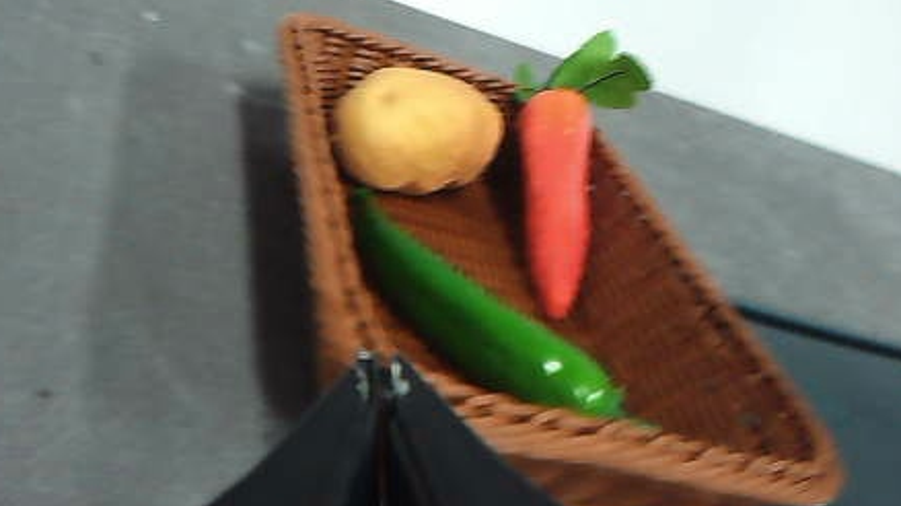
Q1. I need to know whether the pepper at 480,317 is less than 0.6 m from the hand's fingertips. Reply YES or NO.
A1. YES

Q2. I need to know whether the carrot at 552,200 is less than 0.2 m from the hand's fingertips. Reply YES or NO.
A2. NO

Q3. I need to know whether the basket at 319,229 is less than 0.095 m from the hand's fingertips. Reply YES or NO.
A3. NO

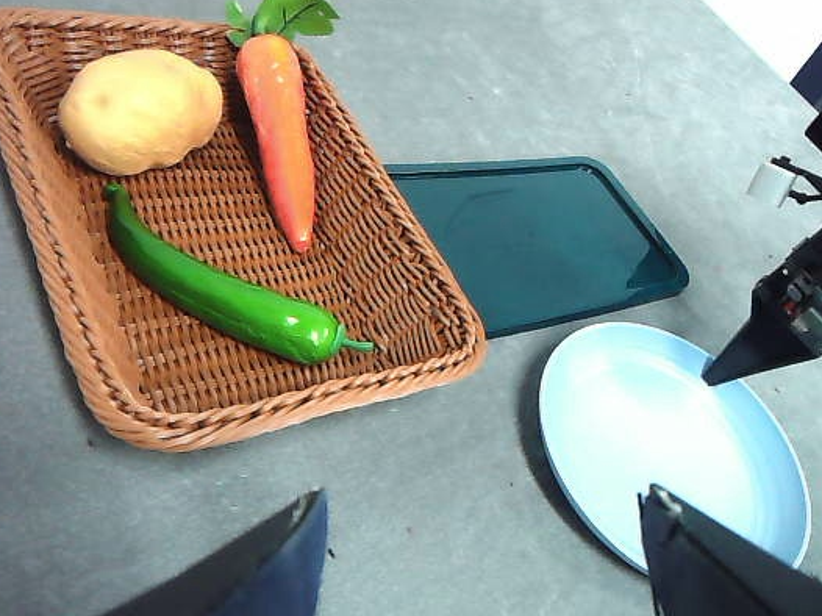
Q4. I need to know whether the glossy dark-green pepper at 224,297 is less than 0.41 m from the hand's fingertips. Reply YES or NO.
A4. YES

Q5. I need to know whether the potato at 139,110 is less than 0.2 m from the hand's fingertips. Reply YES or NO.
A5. NO

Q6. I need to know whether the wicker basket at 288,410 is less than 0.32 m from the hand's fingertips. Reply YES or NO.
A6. YES

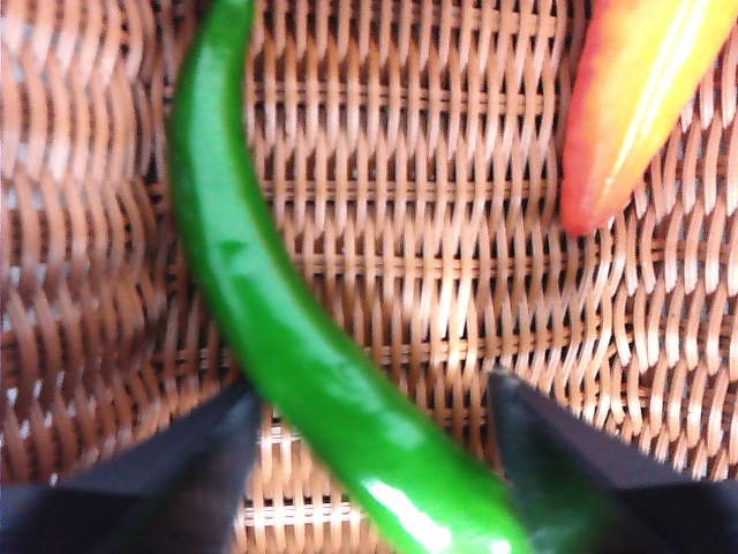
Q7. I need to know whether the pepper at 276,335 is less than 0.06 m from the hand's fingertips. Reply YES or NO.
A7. YES

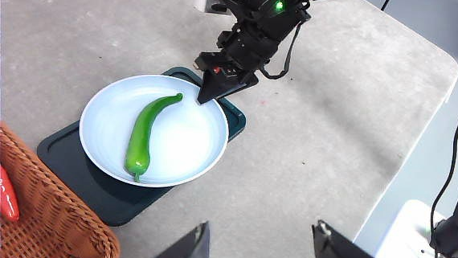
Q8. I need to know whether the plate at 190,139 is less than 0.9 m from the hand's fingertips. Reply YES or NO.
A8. YES

